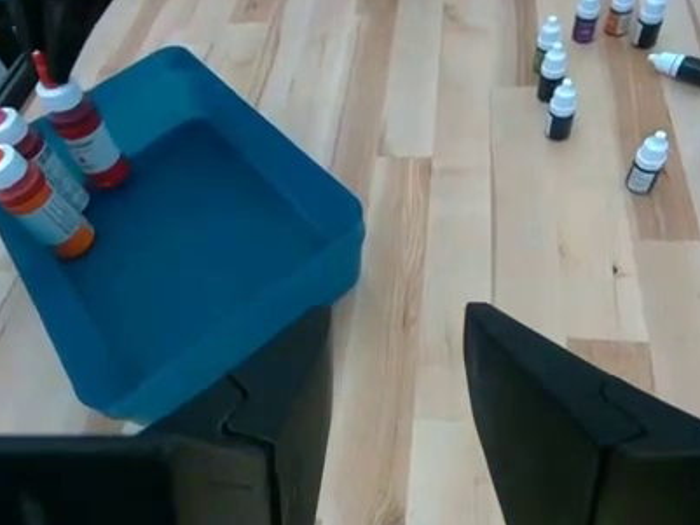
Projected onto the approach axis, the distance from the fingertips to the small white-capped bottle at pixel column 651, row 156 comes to 10.4 in.
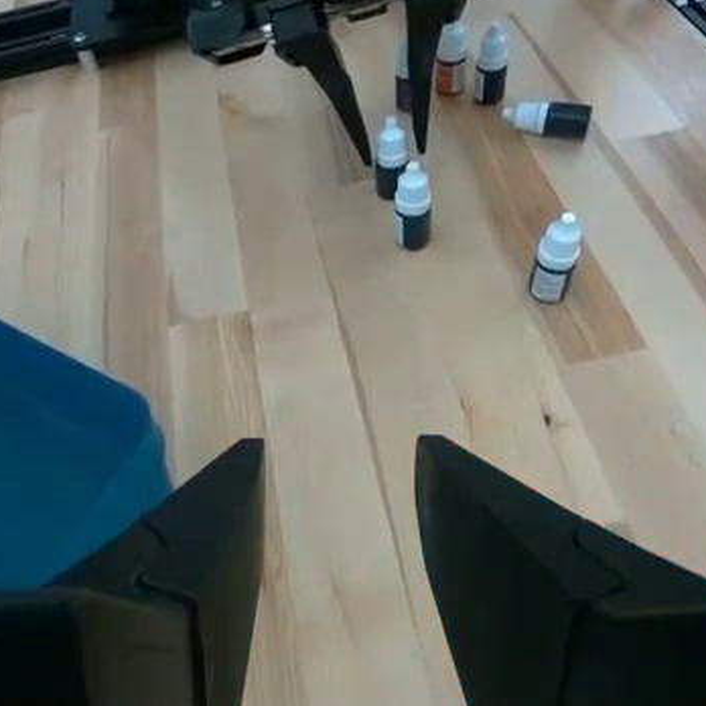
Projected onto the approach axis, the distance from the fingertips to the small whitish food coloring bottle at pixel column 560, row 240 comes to 7.6 in.
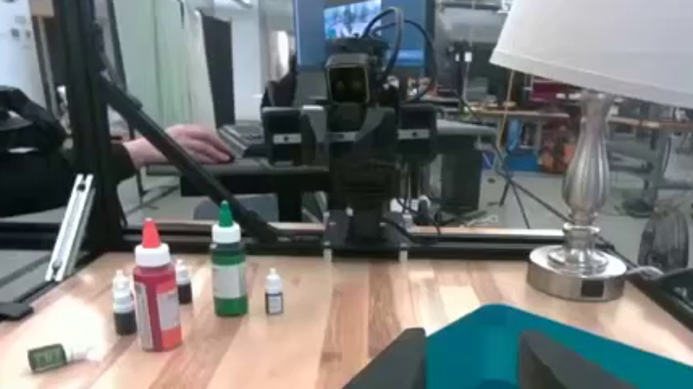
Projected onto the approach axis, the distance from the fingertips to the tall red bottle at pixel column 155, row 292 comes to 12.8 in.
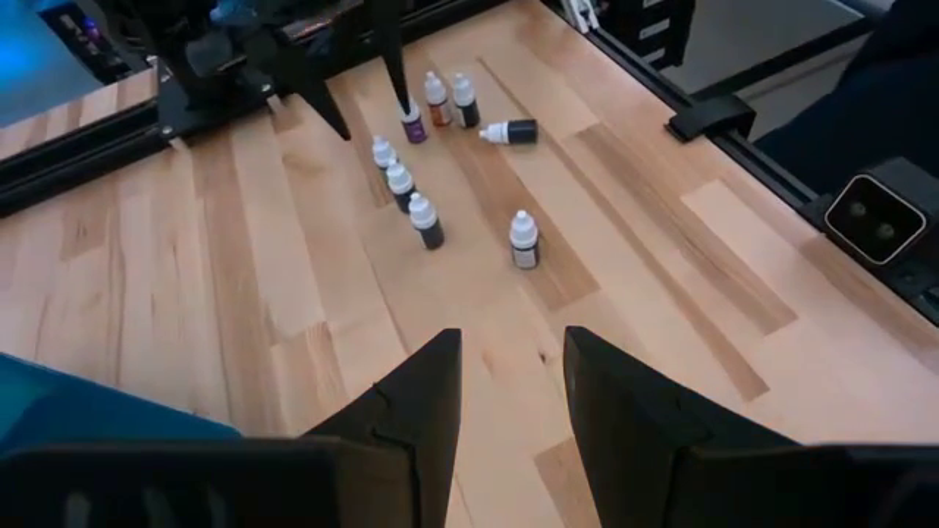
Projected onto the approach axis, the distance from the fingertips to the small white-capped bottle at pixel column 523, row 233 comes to 7.7 in.
